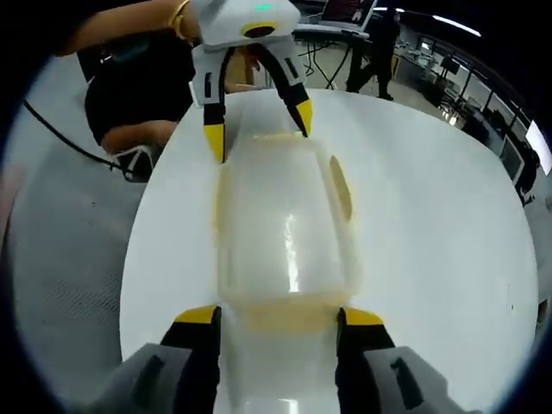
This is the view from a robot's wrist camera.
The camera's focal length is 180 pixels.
<question>what is distance of the container at (285,224) to the camera
Use centimetres. No need to be exact.</question>
<answer>16</answer>
<question>What's the as-the-crow-flies distance from point (216,295) to the container at (285,224)? Use centimetres. No need to be exact.</question>
<answer>8</answer>
<question>Where along the depth axis is point (325,249), counting from the camera? Use centimetres. No need to be exact.</question>
<answer>14</answer>
<question>Where along the depth axis is point (223,241), counting from the camera? Use centimetres. No need to be exact.</question>
<answer>15</answer>
<question>what depth is point (216,295) at
Use centimetres. No need to be exact.</question>
<answer>13</answer>
<question>Along the viewing direction, how far away is point (273,154)? Use centimetres. No need to be exact.</question>
<answer>20</answer>
<question>Estimate depth: point (279,268). Use centimetres. No need to be exact.</question>
<answer>14</answer>
